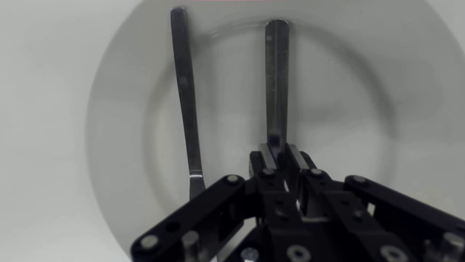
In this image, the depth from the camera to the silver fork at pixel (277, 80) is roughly 16.6 centimetres.
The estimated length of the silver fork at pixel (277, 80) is 8.9 centimetres.
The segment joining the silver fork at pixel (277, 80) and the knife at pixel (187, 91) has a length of 6.1 centimetres.
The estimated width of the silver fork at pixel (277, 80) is 1.5 centimetres.
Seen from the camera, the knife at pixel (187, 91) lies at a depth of 17.0 centimetres.
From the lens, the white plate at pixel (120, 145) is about 18.8 centimetres away.
